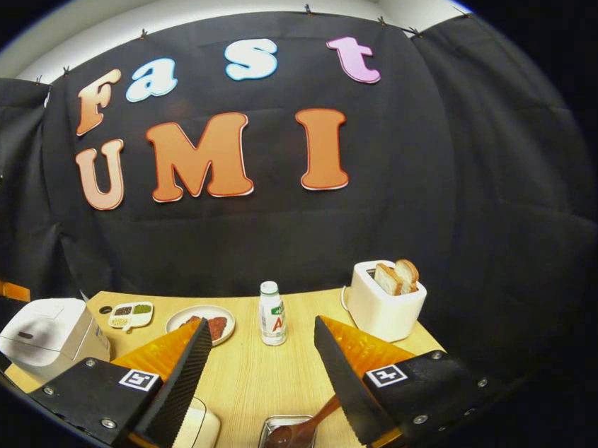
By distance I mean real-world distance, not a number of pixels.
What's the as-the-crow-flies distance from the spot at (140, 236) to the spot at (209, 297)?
roughly 0.391m
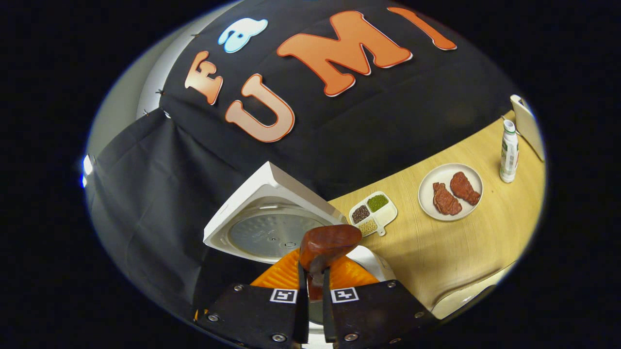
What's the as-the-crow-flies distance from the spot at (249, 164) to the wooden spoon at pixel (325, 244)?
roughly 0.828m
